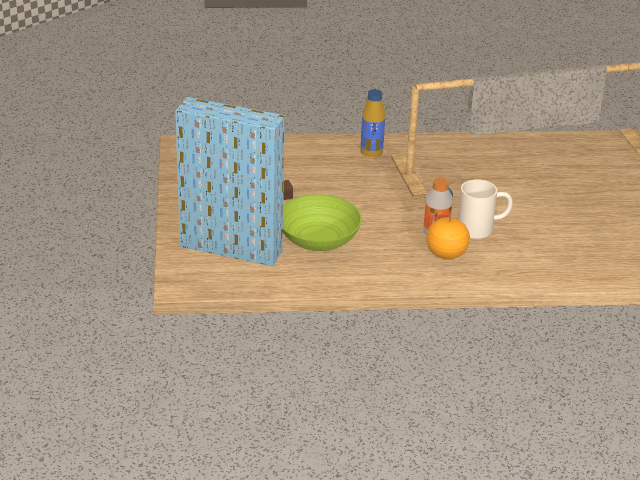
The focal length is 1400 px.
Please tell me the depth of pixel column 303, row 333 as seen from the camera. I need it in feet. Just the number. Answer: 12.4
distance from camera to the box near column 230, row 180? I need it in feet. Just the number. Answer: 8.4
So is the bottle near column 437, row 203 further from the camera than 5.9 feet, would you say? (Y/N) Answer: Y
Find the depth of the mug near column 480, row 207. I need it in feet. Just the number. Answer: 8.8
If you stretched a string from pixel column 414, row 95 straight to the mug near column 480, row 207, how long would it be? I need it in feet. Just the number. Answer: 0.9
